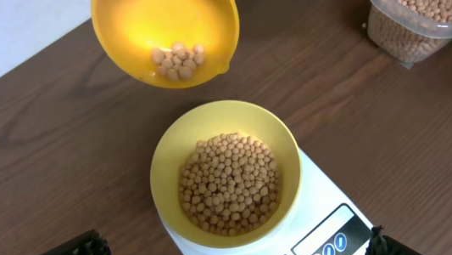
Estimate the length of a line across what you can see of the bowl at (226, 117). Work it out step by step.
Real size ≈ 11.9 cm
Opposite edges: (150, 174), (300, 174)
Size in the image = 300 - 150 = 150 px
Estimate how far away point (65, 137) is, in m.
0.340
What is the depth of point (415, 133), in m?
0.298
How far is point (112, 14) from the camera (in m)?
0.123
